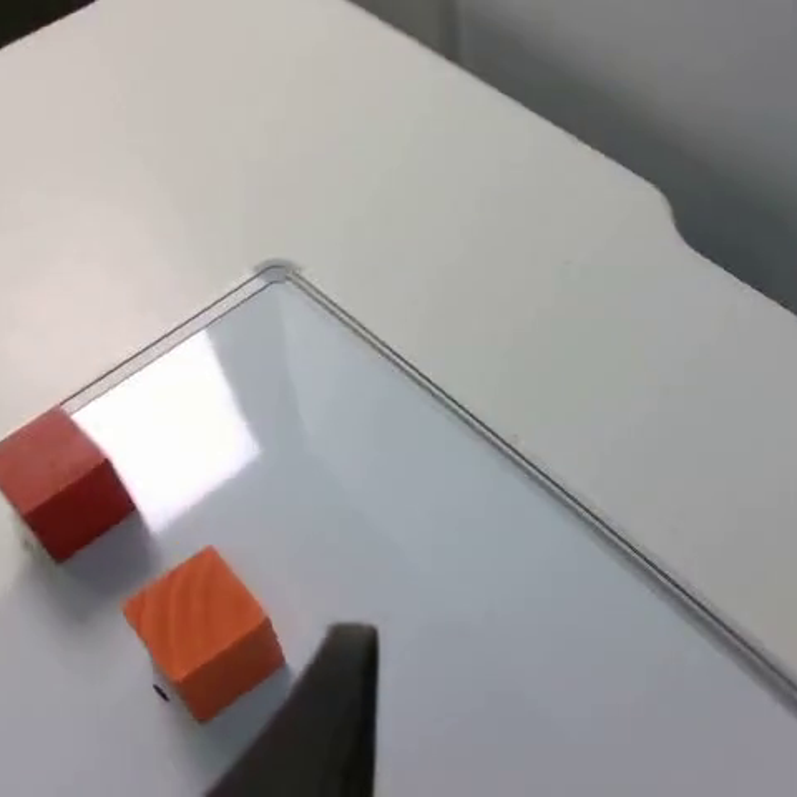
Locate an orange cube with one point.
(x=205, y=633)
